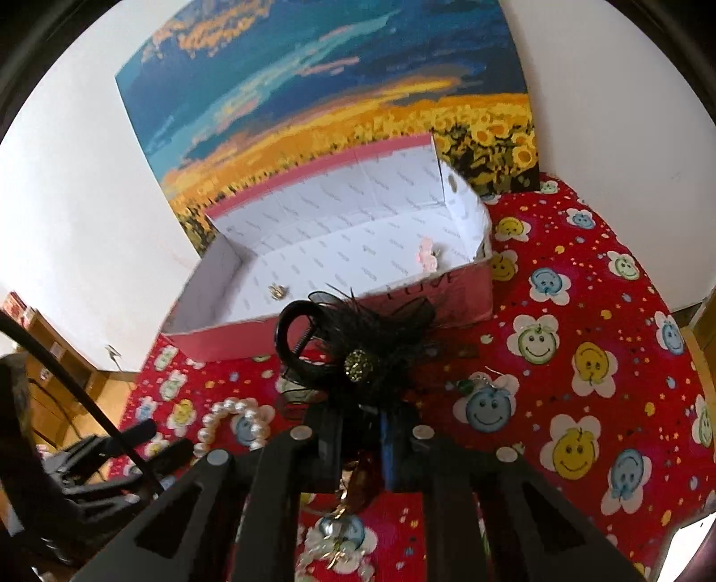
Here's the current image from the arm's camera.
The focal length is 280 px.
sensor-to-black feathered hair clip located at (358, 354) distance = 12 centimeters
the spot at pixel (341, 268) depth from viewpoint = 25 centimeters
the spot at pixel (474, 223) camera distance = 20 centimeters
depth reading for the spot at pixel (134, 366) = 97 centimeters
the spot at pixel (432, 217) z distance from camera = 26 centimeters
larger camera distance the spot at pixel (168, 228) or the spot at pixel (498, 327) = the spot at pixel (168, 228)
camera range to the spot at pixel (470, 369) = 15 centimeters
